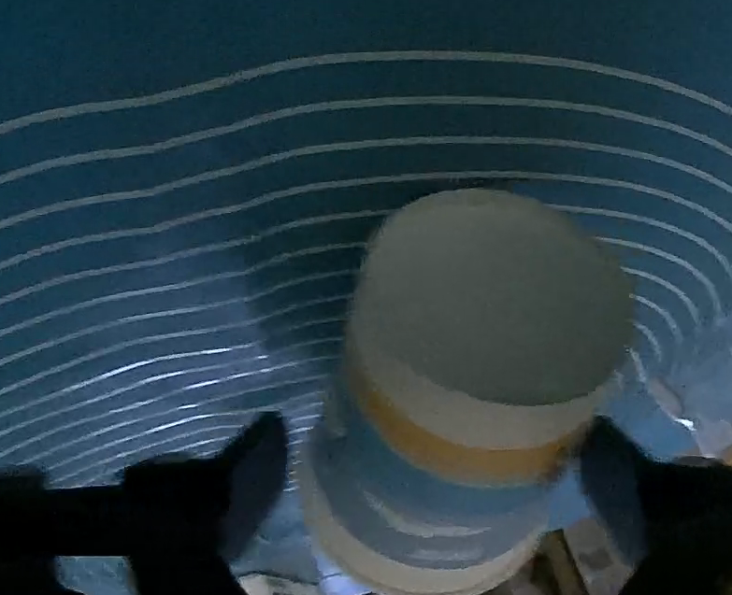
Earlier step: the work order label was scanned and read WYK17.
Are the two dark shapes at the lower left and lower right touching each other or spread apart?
Spread apart

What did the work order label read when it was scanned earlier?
The work order label read WYK17.

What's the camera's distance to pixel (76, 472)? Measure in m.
~0.156 meters

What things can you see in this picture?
A cup with pale, orange and blue bands, two dark gripper fingers, and a dark blue surface with pale stripes are in view.

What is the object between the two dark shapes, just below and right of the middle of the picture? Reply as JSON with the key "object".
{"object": "cup"}

